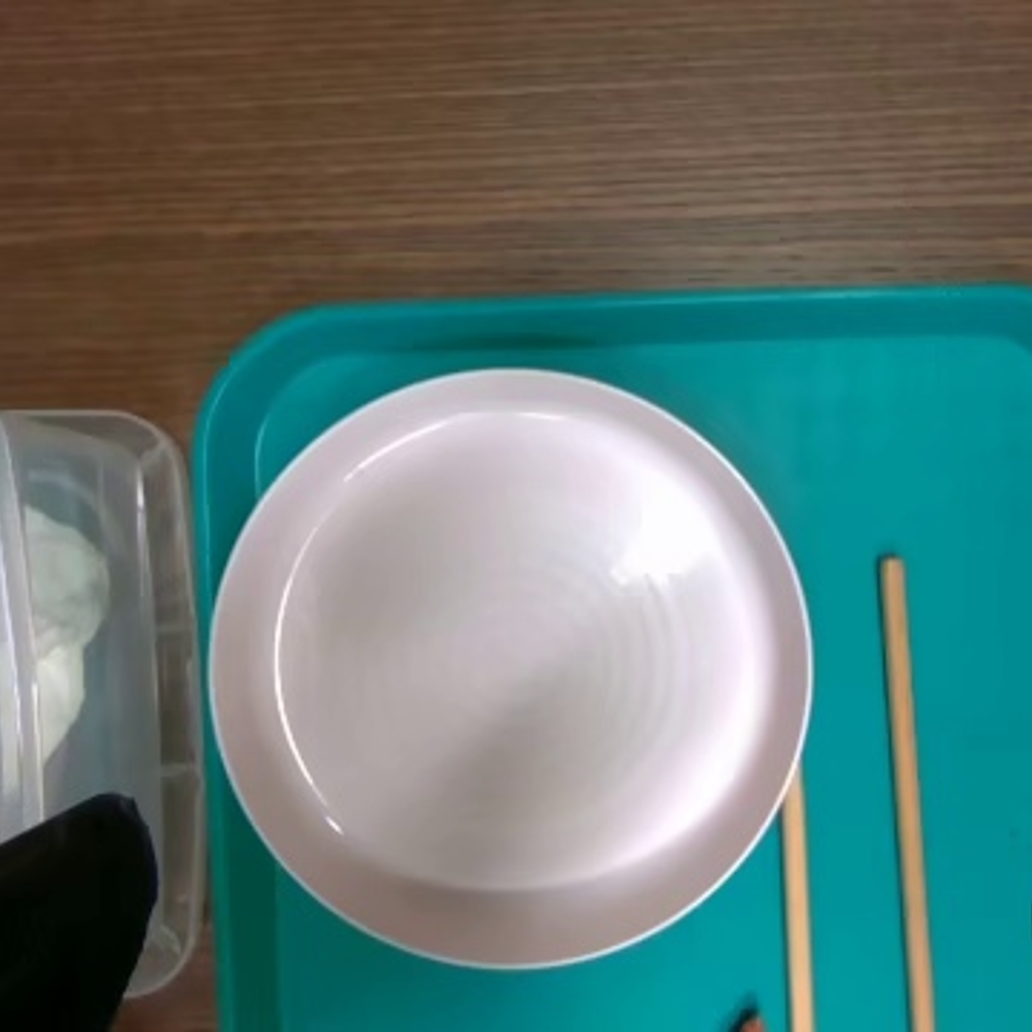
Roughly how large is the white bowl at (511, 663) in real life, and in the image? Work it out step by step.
Real size ≈ 18.5 cm
Edges: (210, 669), (809, 669)
Apparent size = 809 - 210 = 599 px
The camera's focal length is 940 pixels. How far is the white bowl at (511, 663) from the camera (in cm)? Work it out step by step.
Depth = focal length · real size / apparent size = 940 · 18.5 / 599 = 29.0 cm
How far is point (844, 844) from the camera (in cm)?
30.9
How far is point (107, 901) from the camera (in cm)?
8.7
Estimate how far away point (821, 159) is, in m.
0.308
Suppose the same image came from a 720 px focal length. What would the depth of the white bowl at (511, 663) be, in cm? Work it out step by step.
Depth = focal length · real size / apparent size = 720 · 18.5 / 599 = 22.2 cm
